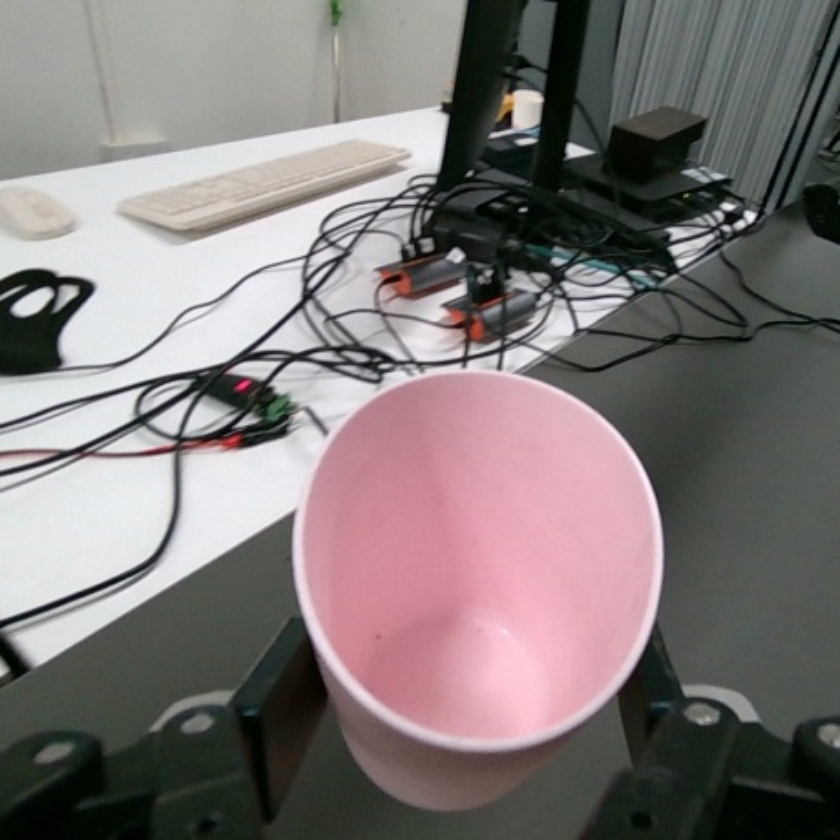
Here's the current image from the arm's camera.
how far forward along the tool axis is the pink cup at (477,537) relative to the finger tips Around 1.6 centimeters forward.
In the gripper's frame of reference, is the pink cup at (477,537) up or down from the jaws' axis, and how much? You'd move 2.9 centimeters up.
